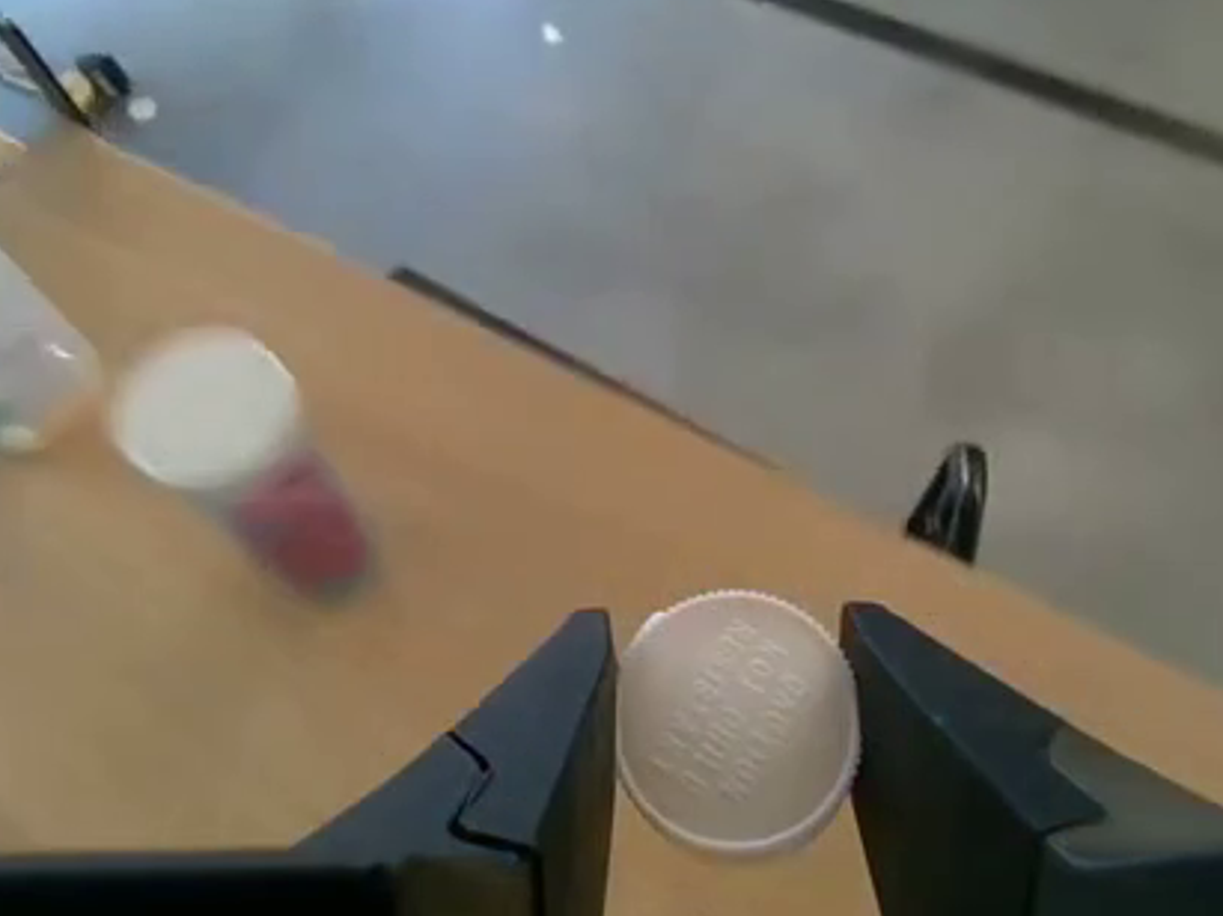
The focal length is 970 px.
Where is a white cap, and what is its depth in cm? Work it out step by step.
Pixel: (736, 715)
Edge pixels: (737, 593), (737, 855)
Size in the image = 855 - 593 = 262 px
Real size ~ 2.6 cm
Depth = focal length * real size / size in the image = 970 * 2.6 / 262 = 9.6 cm
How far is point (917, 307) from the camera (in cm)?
141.8
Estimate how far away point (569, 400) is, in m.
0.216
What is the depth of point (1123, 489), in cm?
128.1
